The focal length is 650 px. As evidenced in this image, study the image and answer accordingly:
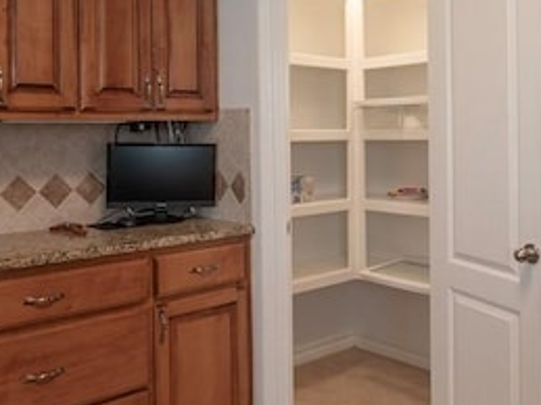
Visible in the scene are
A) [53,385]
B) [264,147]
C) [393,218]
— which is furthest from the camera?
[393,218]

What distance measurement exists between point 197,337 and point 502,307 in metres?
1.18

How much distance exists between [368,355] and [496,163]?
2034mm

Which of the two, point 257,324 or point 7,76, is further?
point 257,324

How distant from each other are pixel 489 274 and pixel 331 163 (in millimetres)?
1736

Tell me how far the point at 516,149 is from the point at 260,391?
59.2 inches

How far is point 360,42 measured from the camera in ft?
11.8

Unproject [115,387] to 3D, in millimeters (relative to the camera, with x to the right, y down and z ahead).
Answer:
(-554, 655, 2440)

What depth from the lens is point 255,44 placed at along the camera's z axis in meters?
2.68

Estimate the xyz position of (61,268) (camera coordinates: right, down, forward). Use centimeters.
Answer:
(-71, 22, 227)

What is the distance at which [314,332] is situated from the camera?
3.91 meters

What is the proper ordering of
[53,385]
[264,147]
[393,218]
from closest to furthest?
1. [53,385]
2. [264,147]
3. [393,218]

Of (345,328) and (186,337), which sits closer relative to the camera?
(186,337)

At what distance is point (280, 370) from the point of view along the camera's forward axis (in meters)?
2.83

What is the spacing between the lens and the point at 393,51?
3.70 m

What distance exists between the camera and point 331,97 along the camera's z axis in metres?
3.83

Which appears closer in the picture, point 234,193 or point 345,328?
point 234,193

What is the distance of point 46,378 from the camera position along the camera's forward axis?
226 centimetres

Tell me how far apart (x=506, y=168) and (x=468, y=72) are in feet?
1.24

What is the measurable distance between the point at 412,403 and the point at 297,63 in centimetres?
179

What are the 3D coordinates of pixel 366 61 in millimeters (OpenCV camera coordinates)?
(545, -799, 3552)

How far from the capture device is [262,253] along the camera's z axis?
2.78 m

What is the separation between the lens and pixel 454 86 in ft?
7.69
